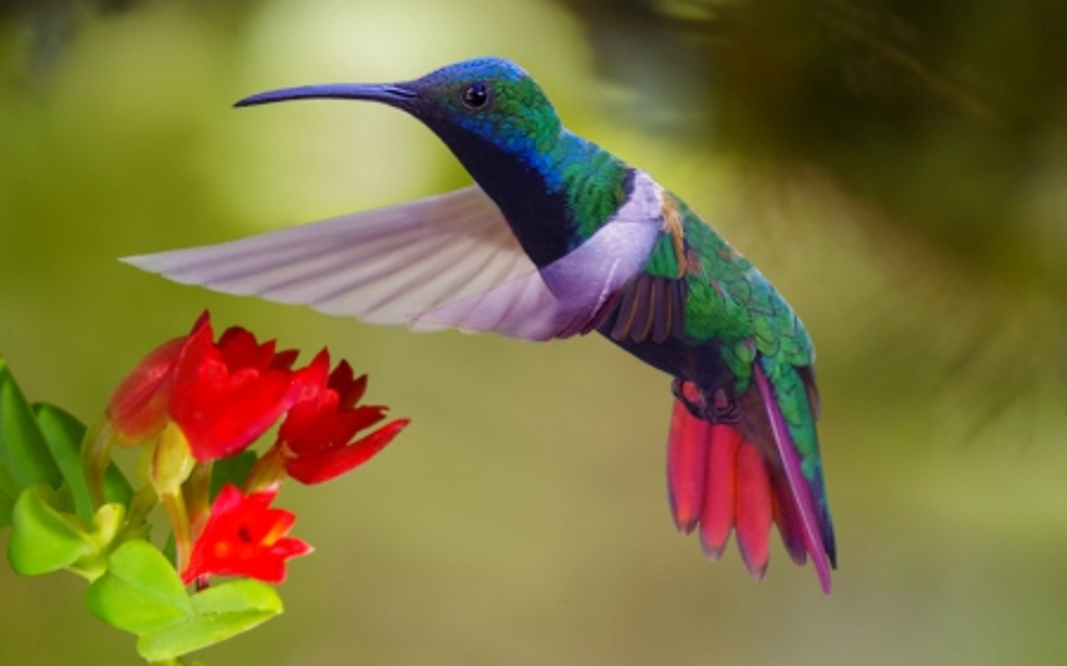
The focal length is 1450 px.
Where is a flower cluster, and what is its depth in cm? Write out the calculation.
Pixel: (221, 427)
Edges: (88, 472), (406, 420)
Size in pixels = sqrt((406 - 88)^2 + (472 - 420)^2) = 322 px
Real size: about 4.1 cm
Distance from the camera = focal length * real size / size in pixels = 1450 * 4.1 / 322 = 18.5 cm
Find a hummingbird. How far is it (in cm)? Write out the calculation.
Pixel: (572, 285)
Edges: (245, 100), (821, 463)
Size in pixels = sqrt((821 - 245)^2 + (463 - 100)^2) = 681 px
Real size: about 9.8 cm
Distance from the camera = focal length * real size / size in pixels = 1450 * 9.8 / 681 = 20.9 cm
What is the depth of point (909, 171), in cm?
22.9
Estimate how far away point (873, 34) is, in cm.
22.5
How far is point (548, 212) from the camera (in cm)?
20.4
